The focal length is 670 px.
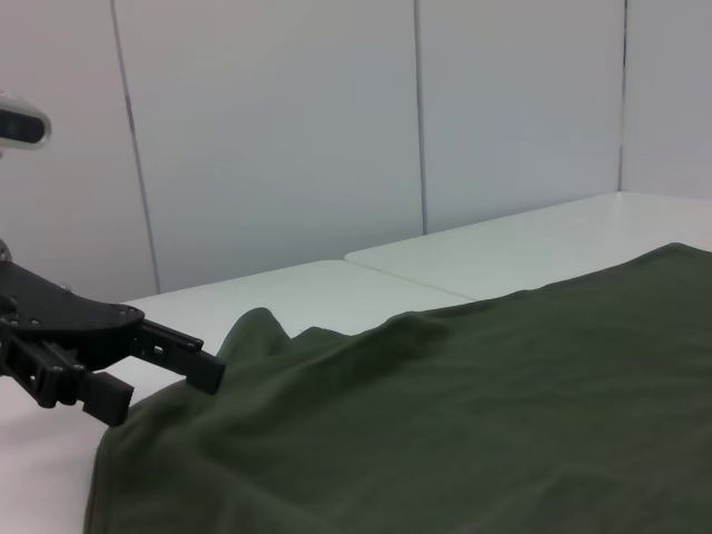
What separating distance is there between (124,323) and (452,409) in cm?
21.6

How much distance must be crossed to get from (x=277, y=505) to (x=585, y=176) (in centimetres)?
96.7

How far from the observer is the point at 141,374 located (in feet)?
1.853

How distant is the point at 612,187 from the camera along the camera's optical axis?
3.941 feet

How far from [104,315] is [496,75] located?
799mm

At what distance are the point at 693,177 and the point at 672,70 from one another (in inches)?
6.75

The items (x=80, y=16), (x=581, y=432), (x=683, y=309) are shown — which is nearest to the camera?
(x=581, y=432)

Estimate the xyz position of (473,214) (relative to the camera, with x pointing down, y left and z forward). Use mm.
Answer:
(-87, -177, 1075)

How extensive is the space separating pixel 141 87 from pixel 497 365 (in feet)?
1.775

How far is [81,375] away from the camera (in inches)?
13.65

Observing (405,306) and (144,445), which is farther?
(405,306)

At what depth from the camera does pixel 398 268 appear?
0.830m

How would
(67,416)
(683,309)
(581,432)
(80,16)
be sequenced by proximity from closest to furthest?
(581,432), (67,416), (683,309), (80,16)

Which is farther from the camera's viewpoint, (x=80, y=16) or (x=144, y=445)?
(x=80, y=16)

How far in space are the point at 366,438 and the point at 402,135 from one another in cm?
63.6

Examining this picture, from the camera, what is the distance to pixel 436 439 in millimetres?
416

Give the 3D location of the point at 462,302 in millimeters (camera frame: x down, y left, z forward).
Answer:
(34, -102, 687)

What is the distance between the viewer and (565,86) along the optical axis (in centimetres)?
110.2

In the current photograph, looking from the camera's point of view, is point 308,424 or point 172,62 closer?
point 308,424

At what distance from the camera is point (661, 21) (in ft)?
3.498

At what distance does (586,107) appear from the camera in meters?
1.131

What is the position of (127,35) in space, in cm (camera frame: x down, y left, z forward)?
(-26.7, 26.9, 77.9)

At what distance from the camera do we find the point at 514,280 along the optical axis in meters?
0.748
